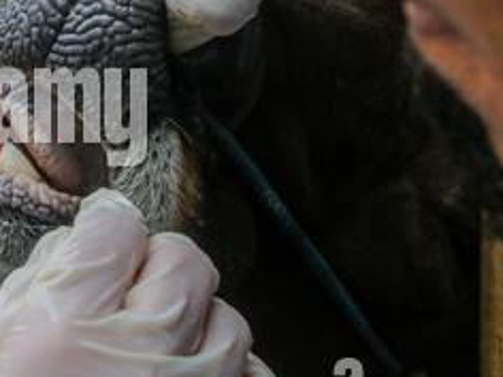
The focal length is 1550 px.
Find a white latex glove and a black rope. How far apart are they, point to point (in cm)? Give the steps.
White latex glove: at (103, 343), depth ≈ 54.9 cm
Black rope: at (301, 241), depth ≈ 73.2 cm
Gap in the image plane ≈ 10.5 cm
Depth gap = 73.2 - 54.9 = 18.3 cm
Straight-line distance = √(gap in the image plane² + depth gap²) = √(10.5² + 18.3²) = 21.1 cm
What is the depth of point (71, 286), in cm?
55.9
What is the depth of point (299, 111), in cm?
74.2
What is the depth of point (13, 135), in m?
0.633
